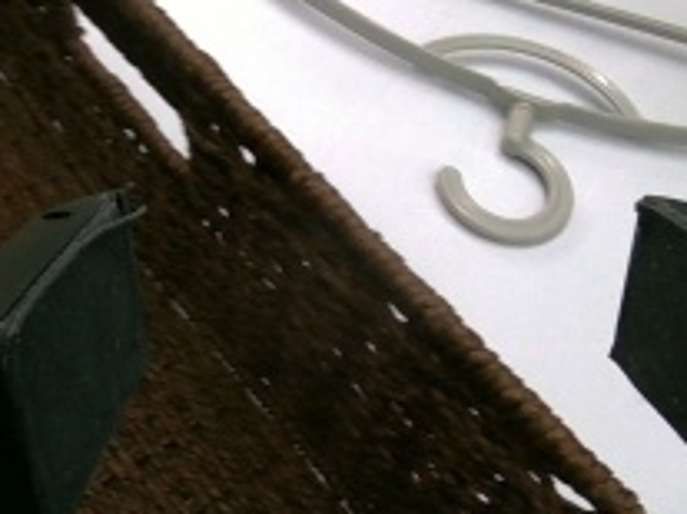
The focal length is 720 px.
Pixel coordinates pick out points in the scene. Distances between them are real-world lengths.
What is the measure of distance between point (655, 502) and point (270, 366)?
0.150 metres

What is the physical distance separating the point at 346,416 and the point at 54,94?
0.186 metres

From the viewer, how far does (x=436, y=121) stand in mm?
364

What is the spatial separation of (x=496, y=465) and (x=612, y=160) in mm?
254

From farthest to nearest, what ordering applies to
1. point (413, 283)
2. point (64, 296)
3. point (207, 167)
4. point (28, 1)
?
point (28, 1)
point (207, 167)
point (413, 283)
point (64, 296)

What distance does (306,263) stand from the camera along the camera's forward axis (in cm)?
18.3

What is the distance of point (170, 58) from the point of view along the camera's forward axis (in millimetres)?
192

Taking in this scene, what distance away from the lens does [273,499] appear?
236 millimetres

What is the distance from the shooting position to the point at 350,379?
19.2 cm

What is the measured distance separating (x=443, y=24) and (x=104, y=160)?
0.218 meters

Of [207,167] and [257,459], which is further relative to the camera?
[257,459]

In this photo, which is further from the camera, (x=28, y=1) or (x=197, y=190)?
(x=28, y=1)

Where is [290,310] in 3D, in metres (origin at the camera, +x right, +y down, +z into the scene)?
(-0.015, 0.015, 0.204)

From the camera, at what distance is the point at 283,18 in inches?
15.59

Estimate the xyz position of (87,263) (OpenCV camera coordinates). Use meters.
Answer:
(-0.033, 0.001, 0.094)

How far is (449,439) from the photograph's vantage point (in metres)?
0.162

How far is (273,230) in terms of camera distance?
190 mm

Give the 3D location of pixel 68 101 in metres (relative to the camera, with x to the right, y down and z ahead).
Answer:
(-0.107, -0.060, 0.285)

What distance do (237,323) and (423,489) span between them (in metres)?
0.090

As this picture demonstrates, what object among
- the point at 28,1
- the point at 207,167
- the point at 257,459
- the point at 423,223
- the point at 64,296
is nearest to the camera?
the point at 64,296

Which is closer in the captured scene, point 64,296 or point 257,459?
point 64,296

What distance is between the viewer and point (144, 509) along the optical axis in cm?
22.8

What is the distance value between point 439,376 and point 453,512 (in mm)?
44
